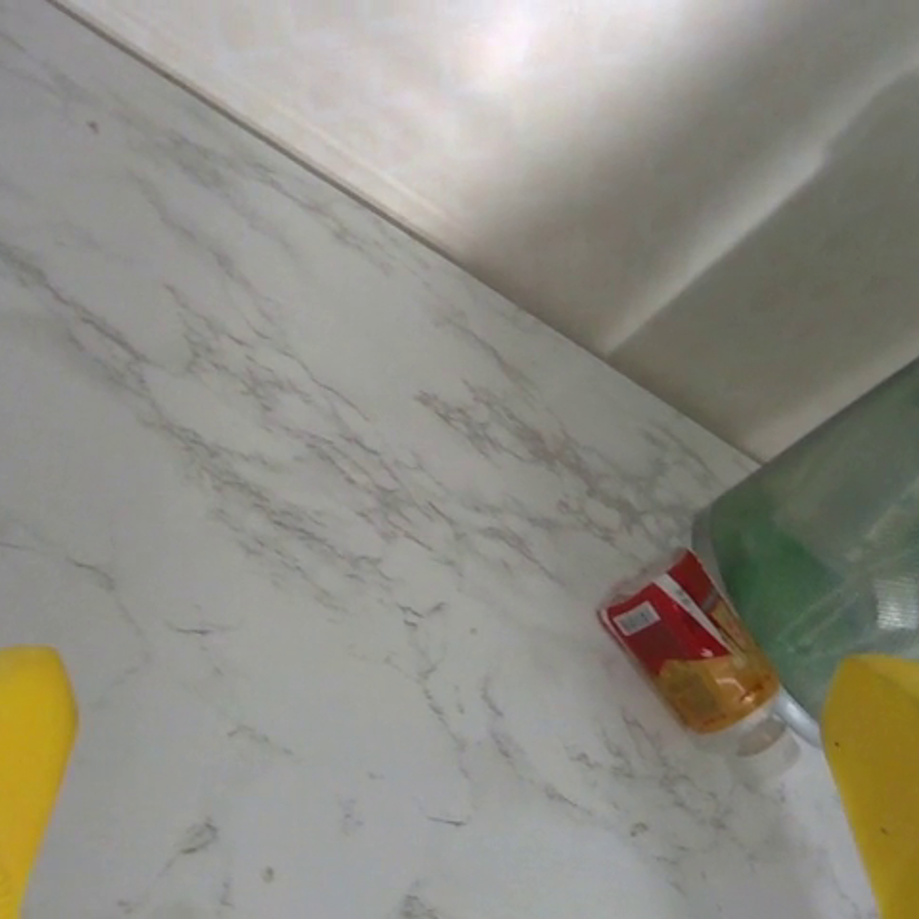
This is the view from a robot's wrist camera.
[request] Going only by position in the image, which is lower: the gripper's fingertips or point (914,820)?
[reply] point (914,820)
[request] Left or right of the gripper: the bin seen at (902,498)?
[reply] right
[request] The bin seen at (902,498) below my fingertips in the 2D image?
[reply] no
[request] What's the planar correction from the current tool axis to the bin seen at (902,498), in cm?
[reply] right 27.0, then down 16.8
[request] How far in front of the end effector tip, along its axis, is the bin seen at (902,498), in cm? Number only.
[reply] 31.1
